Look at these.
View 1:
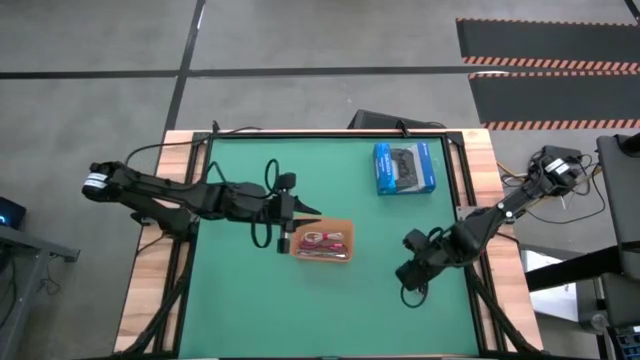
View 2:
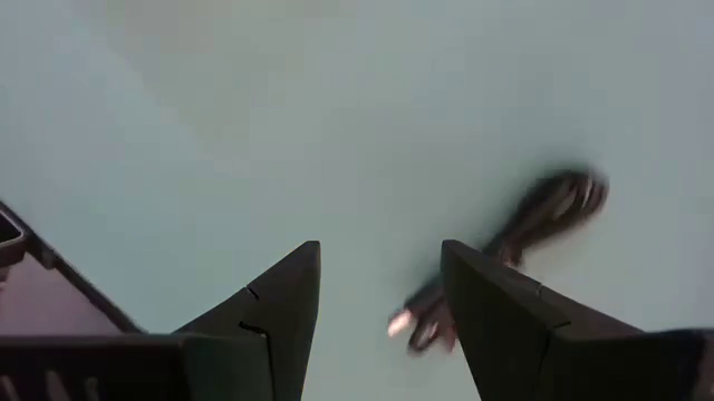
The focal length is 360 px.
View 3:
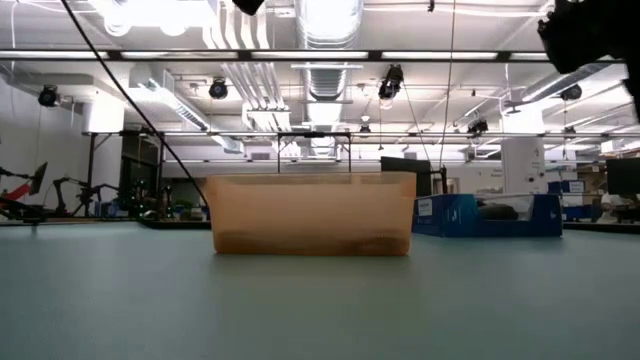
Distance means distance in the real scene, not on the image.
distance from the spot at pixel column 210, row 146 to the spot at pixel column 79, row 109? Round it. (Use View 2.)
12 centimeters
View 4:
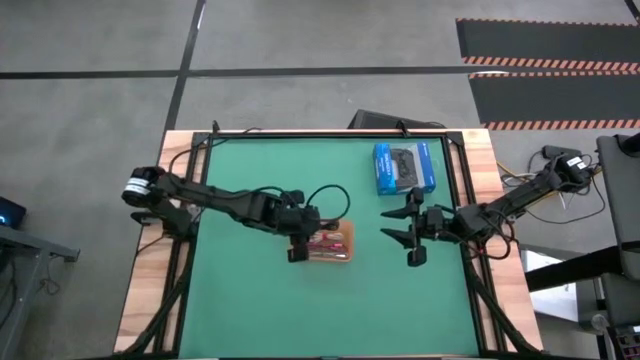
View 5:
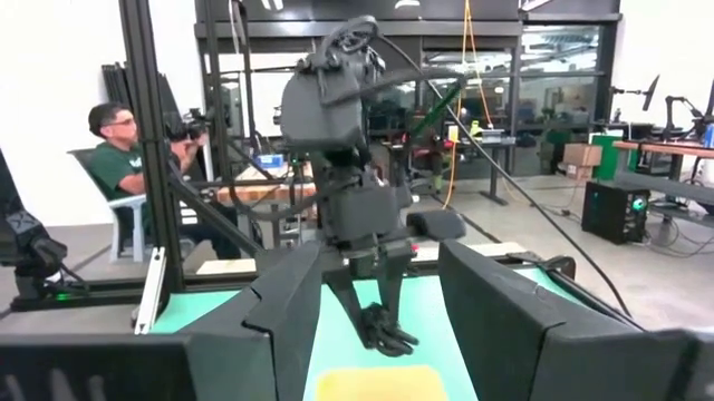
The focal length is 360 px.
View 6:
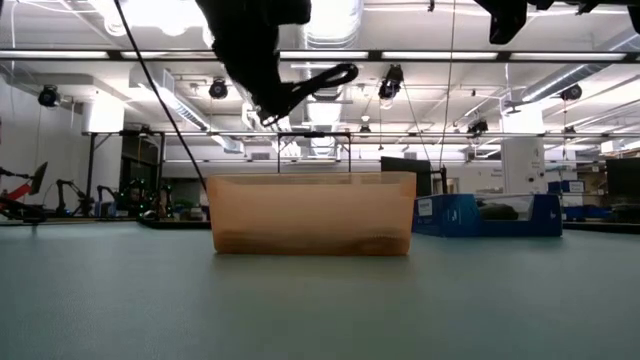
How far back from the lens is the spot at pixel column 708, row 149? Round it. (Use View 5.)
236 centimeters
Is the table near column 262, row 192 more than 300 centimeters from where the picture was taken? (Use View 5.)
nope
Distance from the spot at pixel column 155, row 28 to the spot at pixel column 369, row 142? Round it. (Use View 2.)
16 centimeters
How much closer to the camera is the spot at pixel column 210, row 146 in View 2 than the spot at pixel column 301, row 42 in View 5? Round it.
350 centimeters
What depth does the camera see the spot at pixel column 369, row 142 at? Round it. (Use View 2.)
20 centimeters
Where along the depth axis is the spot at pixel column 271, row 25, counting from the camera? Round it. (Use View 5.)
360 centimeters
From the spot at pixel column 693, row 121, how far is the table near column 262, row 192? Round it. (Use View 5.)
331 centimeters
